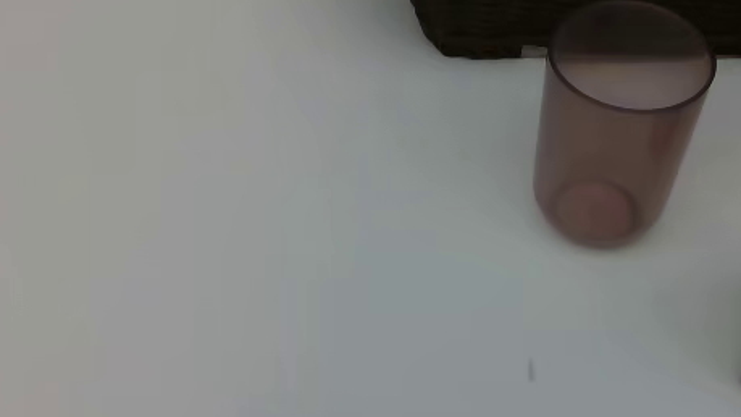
Suppose someone pokes the cup so it slides left in the picture; does it go away from the centre or toward the centre of the frame?
toward the centre
With 12 o'clock as straight ahead, which is closer to the direction of the cup for a viewer in front of the camera looking back at it: 9 o'clock or 3 o'clock?
9 o'clock
